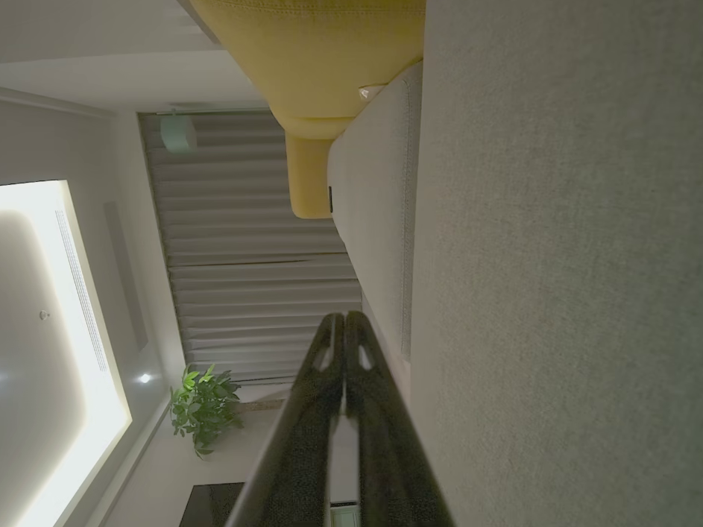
Of the spot at [350, 282] and the spot at [22, 102], the one with the larger depth is the spot at [350, 282].
A straight line from the spot at [207, 347] to the spot at [93, 155] would be 2.26 metres long.
From the camera's viewpoint, the farther of the spot at [227, 172] and the spot at [574, 98] is the spot at [227, 172].
The spot at [93, 155] lies at roughly 3.23 metres from the camera.
